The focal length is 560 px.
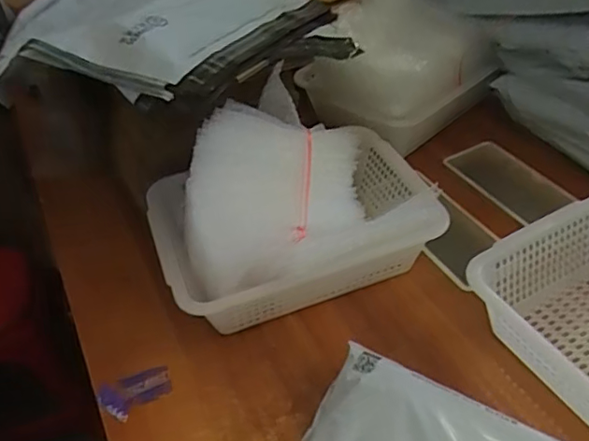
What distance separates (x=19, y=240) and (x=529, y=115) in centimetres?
116.9

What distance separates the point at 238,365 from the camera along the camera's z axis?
679 millimetres

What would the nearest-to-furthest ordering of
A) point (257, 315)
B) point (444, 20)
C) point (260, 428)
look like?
point (260, 428) < point (257, 315) < point (444, 20)

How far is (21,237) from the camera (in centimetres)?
136.7

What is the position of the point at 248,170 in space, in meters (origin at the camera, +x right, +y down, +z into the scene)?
(-0.056, -0.060, 0.676)

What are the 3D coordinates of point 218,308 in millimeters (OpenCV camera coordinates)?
(-84, 98, 623)

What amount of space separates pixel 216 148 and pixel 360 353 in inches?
11.59

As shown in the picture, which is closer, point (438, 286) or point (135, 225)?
point (438, 286)

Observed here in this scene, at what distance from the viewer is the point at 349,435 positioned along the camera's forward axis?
1.753 ft

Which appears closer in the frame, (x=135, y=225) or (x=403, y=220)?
(x=403, y=220)

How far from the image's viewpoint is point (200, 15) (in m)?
0.89

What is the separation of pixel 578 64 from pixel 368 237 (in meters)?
0.43

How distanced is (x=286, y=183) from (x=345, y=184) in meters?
0.07

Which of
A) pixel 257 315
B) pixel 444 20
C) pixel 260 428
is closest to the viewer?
pixel 260 428

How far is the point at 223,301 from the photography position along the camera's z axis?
624 mm

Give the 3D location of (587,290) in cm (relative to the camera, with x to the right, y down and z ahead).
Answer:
(37.3, 8.9, 71.7)

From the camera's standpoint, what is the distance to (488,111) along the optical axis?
3.777 feet

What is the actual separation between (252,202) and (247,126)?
0.11 m

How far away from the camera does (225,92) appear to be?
0.70m

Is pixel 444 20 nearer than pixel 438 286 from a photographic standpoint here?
No

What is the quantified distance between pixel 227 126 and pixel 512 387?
1.483 feet

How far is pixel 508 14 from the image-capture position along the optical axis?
32.32 inches

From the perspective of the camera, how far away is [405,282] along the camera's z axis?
2.441 ft
